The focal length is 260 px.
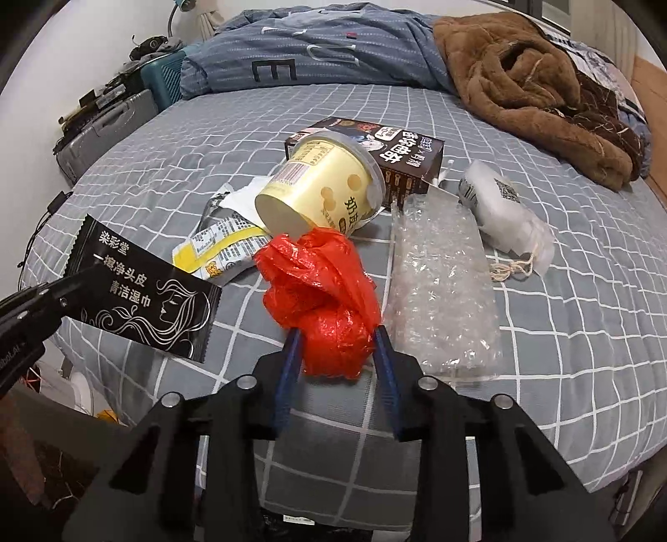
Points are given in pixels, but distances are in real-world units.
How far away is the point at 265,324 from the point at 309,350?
65mm

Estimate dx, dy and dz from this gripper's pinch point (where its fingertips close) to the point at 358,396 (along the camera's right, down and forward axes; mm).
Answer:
(10, 34, 4)

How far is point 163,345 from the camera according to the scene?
0.139m

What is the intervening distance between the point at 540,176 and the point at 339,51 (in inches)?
24.93

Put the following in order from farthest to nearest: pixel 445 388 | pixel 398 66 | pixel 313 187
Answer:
pixel 398 66 → pixel 313 187 → pixel 445 388

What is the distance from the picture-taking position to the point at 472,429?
0.061 meters

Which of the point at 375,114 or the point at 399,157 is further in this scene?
the point at 375,114

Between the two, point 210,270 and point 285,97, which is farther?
point 285,97

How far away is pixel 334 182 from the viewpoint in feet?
0.531

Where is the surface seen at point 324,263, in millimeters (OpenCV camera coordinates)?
(-7, -4, 119)

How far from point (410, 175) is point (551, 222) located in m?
0.203

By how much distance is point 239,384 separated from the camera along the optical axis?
0.073 m

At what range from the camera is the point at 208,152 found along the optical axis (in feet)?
1.146

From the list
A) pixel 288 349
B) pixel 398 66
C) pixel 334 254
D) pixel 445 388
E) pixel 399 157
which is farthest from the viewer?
pixel 398 66

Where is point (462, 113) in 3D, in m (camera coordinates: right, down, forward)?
(0.295, -0.380, 0.481)

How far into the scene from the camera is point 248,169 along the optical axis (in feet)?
0.966

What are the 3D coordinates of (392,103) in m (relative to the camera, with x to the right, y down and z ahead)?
(0.122, -0.386, 0.491)

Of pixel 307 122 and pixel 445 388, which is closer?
pixel 445 388

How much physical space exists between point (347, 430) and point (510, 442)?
9.7 centimetres

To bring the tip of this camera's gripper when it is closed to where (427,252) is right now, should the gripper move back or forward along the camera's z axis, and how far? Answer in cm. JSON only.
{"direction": "forward", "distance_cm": 3.3}

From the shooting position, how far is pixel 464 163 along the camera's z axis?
298 millimetres

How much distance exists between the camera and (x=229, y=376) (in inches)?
5.70

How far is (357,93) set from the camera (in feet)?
1.817

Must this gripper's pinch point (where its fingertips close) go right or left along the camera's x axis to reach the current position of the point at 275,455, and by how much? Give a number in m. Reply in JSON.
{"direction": "left", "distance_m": 0.039}

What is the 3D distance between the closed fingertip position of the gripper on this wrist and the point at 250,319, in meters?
0.074

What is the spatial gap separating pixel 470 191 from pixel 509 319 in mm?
116

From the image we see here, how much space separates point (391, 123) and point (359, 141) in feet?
0.754
